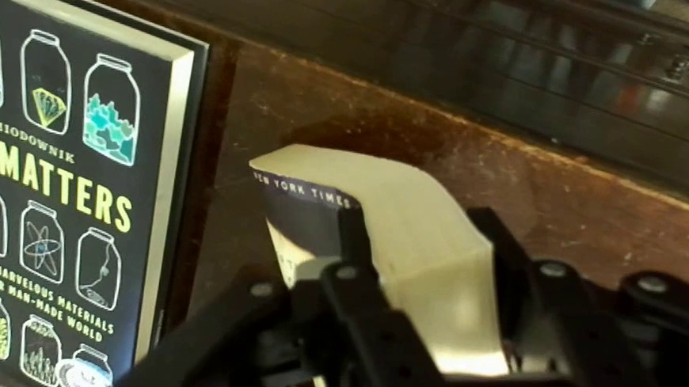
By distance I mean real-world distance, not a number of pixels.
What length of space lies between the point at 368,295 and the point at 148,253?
0.17 metres

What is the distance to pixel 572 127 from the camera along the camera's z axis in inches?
9.69

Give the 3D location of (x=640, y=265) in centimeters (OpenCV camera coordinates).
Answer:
(11.1, 2.7, 22.6)

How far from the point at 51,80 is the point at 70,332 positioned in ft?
0.45

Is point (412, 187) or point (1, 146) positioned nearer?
point (412, 187)

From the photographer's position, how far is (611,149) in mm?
227

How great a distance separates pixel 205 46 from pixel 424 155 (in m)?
0.10

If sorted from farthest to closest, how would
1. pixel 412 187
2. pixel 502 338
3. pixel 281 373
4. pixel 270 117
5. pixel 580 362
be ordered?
pixel 270 117, pixel 412 187, pixel 502 338, pixel 281 373, pixel 580 362

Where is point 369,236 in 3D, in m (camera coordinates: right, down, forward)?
(0.006, 0.011, 0.150)

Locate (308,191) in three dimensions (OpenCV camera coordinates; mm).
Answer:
(-12, -1, 190)

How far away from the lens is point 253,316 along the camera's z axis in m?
0.11

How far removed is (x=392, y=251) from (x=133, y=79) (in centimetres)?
13.4

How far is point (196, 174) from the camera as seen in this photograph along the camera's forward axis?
0.27 metres

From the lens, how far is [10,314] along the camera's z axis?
31.0cm

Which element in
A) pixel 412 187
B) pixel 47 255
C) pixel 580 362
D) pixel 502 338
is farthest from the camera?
pixel 47 255

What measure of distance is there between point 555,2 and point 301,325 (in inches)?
30.55

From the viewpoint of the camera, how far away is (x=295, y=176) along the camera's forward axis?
196 mm

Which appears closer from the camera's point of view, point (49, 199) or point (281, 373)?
point (281, 373)

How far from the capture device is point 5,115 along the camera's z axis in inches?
9.83

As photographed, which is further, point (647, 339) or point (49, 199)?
point (49, 199)

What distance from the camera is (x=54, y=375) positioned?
0.32 meters

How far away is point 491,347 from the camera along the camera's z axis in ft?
0.48

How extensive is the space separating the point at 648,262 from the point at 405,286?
5.16 inches
